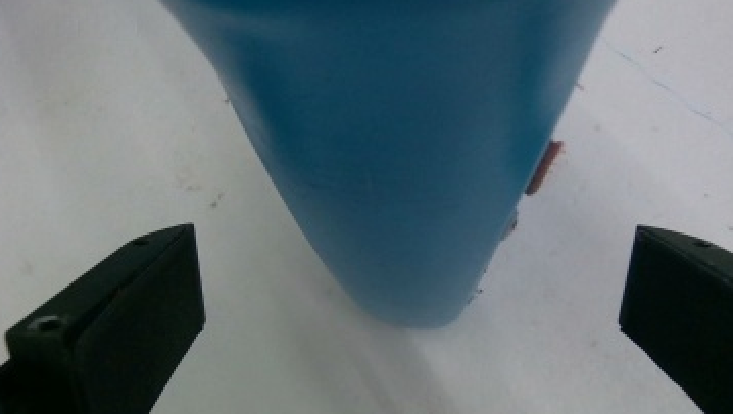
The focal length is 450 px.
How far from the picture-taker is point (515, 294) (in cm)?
16.2

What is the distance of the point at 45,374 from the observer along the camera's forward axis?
0.06 meters

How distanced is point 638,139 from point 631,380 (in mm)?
93

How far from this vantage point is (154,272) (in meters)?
0.08

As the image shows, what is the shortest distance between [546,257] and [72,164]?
212mm

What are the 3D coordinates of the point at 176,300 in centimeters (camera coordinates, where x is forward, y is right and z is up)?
(8.3, -3.6, -1.8)

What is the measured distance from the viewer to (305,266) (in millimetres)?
176

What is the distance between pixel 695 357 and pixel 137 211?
19.8 centimetres

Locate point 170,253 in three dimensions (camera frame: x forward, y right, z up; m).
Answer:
(0.082, -0.036, -0.009)

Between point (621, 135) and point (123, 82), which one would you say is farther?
point (123, 82)

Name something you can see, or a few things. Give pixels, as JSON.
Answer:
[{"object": "bottle", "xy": [386, 125]}]

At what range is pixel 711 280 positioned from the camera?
0.07 metres

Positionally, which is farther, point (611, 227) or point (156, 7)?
point (156, 7)

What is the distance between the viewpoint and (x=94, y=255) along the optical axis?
0.19 meters

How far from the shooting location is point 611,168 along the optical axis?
6.88 inches

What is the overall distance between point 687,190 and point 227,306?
0.601 feet

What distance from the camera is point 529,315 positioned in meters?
0.16

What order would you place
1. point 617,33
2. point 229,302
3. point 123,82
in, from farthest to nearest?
point 123,82 → point 617,33 → point 229,302
